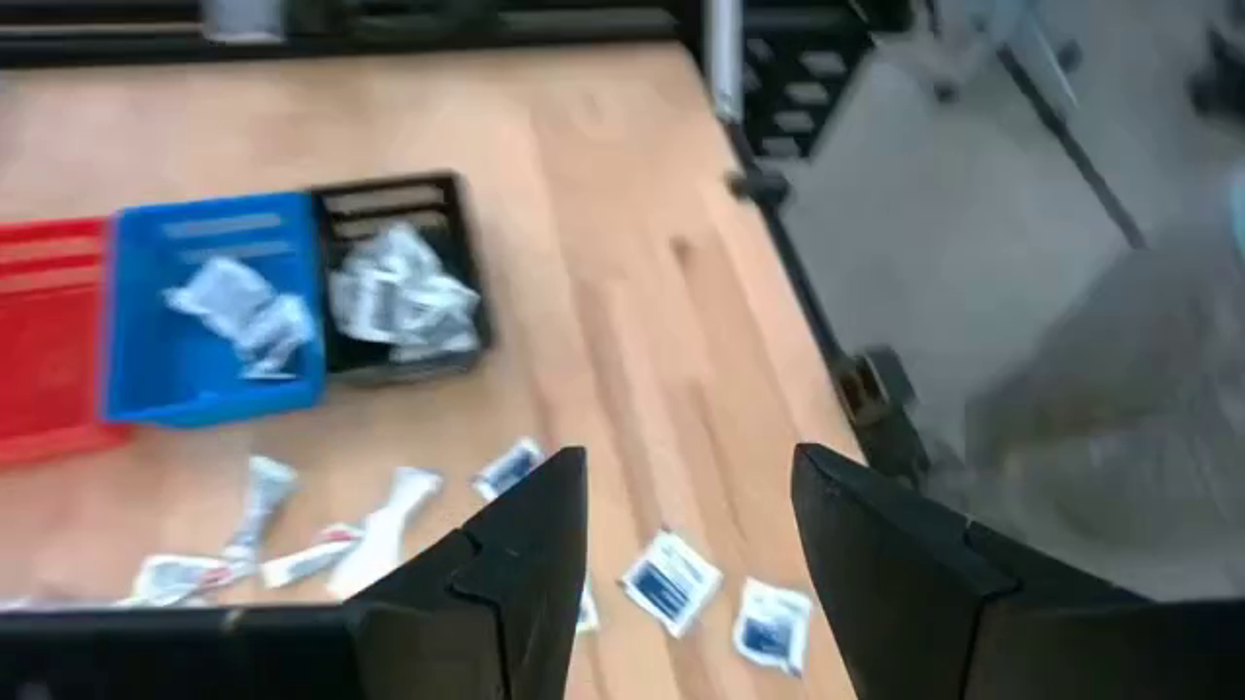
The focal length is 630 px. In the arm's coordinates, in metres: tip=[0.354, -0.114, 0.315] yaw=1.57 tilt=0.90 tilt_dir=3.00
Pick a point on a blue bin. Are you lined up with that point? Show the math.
Blue bin: at (164, 370)
Going straight down, the gripper lands at: (555, 655)
Error right in the picture: about -0.264 m
Error up in the picture: about 0.162 m
Picture right, in the arm's axes = (cos(yaw), sin(yaw)) = (cos(1.57), sin(1.57)) = (0.001, 1.000)
Picture up, in the arm's axes = (-sin(yaw), cos(yaw)) = (-1.000, 0.001)
Move = error right * picture right + error up * picture up = -0.264 * (0.001, 1.000) + 0.162 * (-1.000, 0.001) = (-0.162, -0.264) m
New position = tip + move = (0.354, -0.114) + (-0.162, -0.264) = (0.192, -0.378) m
Distance to move = sqrt((-0.162)^2 + (-0.264)^2) = 0.310 m
Lined up (within 0.02 m)? 0.310 >= 0.02, so no
